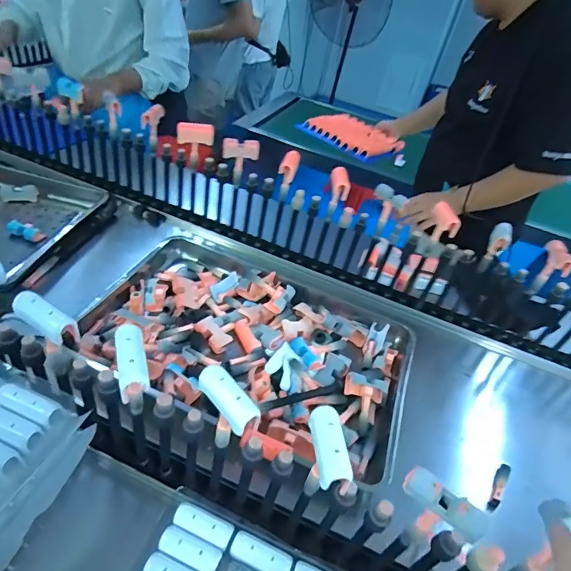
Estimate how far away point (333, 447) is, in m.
0.40
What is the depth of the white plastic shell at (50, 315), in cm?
47.5
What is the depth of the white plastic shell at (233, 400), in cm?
42.8
